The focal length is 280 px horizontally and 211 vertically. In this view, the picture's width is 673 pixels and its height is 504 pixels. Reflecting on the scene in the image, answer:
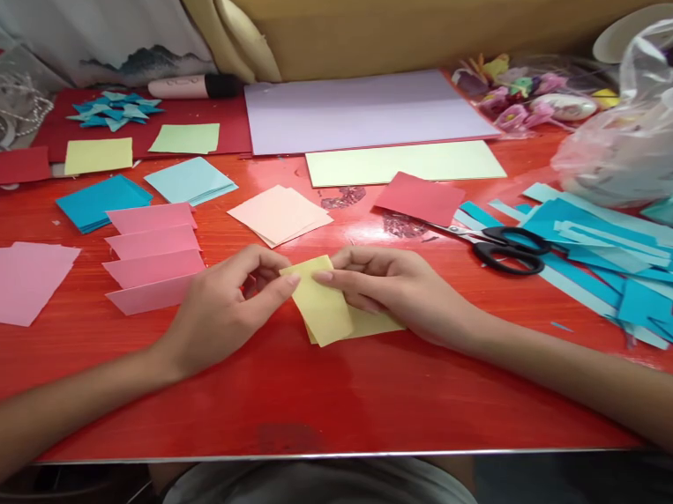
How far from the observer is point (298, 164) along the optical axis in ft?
1.087

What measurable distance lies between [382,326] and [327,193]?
186mm

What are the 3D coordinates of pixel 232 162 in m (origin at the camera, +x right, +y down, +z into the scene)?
(-0.123, -0.143, 0.318)

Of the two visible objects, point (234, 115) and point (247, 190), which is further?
point (234, 115)

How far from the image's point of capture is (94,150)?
0.940ft

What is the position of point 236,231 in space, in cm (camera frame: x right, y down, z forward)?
(-9.7, -2.8, 26.2)

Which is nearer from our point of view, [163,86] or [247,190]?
[247,190]

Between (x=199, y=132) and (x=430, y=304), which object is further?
(x=199, y=132)

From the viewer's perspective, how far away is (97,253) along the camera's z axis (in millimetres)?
221

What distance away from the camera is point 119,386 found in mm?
134

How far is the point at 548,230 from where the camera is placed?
1.030ft

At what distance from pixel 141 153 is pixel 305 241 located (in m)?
0.261

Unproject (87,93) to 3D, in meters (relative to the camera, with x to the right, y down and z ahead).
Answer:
(-0.365, -0.318, 0.344)

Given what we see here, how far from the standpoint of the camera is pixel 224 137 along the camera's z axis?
0.343 metres

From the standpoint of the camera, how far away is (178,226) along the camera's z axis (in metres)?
0.219

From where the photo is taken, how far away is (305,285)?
19.2 centimetres

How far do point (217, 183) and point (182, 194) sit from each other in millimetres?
43

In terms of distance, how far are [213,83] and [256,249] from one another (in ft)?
1.337

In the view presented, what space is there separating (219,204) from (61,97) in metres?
0.368

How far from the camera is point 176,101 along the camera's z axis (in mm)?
378

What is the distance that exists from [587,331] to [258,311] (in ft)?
0.838

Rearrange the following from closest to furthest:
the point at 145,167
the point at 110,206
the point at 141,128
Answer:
the point at 110,206 < the point at 145,167 < the point at 141,128

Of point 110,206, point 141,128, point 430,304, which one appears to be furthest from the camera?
point 141,128
